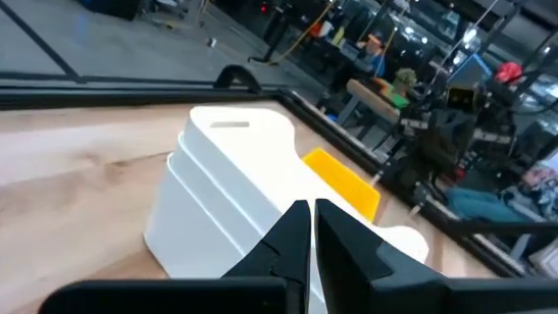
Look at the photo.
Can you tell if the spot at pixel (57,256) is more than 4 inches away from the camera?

yes

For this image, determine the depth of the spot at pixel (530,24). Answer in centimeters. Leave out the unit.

367.9

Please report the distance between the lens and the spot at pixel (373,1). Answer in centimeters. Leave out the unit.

353.3

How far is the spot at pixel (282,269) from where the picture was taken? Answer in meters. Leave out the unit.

0.062

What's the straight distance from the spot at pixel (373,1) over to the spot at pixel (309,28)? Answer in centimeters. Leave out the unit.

76.9

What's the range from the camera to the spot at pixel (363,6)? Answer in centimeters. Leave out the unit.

357.9

